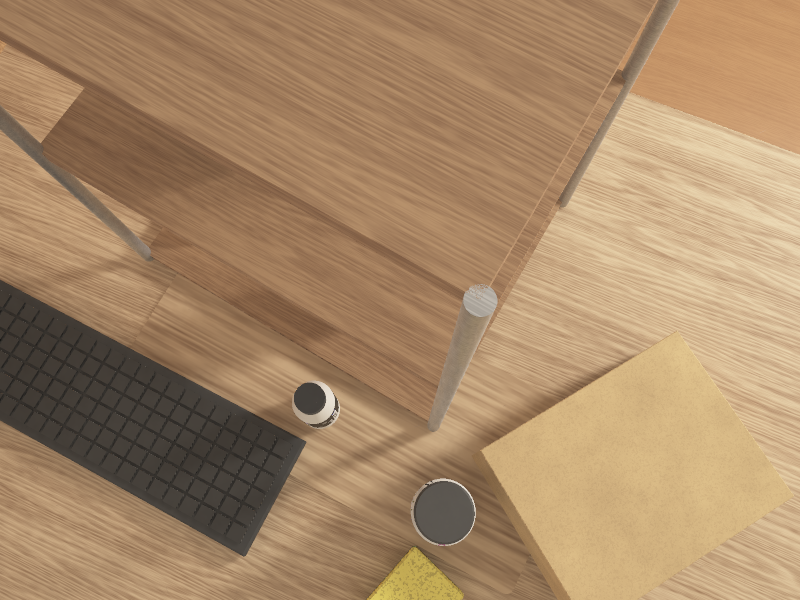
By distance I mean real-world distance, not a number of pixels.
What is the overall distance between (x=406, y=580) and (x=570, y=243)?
411mm

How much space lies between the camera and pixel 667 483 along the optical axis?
66.9cm

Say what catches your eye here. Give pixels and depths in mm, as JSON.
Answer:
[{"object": "jar", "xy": [443, 512], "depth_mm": 656}, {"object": "bottle", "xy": [315, 404], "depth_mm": 694}]

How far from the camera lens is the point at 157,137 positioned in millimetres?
579

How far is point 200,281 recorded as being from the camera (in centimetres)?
81.0

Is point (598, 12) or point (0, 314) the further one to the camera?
point (0, 314)

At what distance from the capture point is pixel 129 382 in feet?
2.557

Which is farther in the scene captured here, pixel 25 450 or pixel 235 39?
pixel 25 450

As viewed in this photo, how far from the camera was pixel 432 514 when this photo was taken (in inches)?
25.82

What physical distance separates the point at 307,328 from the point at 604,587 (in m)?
0.393

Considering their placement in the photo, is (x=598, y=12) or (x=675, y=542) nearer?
(x=598, y=12)

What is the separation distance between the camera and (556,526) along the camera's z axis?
660 millimetres

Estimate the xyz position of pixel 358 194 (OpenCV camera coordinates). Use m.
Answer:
(-0.017, -0.043, 0.294)

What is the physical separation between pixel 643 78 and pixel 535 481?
121.3 centimetres

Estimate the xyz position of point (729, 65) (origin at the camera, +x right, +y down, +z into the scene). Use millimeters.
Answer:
(734, -522, 1607)

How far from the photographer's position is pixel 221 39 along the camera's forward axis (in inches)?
12.33

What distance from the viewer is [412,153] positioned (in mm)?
298

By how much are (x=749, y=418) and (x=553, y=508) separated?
272mm
